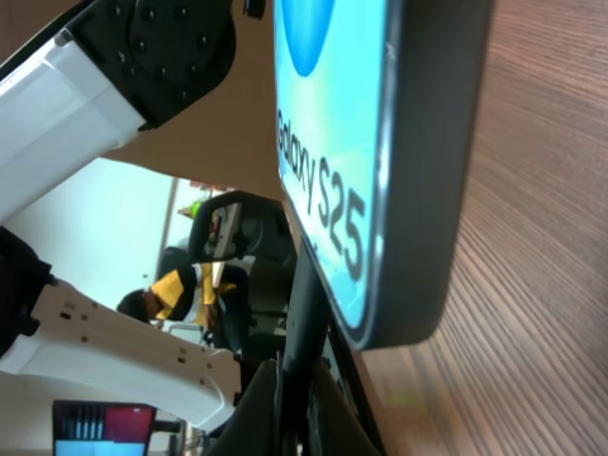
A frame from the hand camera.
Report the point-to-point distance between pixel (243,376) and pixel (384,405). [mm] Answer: 149 mm
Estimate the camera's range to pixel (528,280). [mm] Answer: 289 mm
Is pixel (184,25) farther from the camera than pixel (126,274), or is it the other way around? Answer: pixel (126,274)
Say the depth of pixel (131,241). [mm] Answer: 2213 mm
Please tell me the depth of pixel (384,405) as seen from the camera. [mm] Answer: 427 mm
